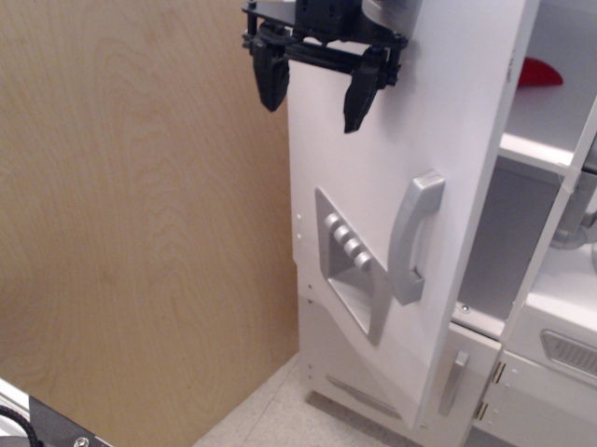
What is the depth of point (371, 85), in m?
0.340
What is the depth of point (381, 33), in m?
0.335
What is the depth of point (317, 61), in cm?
35.4
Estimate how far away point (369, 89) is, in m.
0.343
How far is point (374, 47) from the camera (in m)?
0.329
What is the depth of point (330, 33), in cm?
33.0
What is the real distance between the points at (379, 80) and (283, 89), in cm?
7.6
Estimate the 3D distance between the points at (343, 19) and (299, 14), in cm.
2.6
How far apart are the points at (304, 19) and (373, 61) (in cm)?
4.8
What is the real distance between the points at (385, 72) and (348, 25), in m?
0.036
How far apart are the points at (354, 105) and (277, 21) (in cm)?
6.9
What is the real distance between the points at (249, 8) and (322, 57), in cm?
5.3
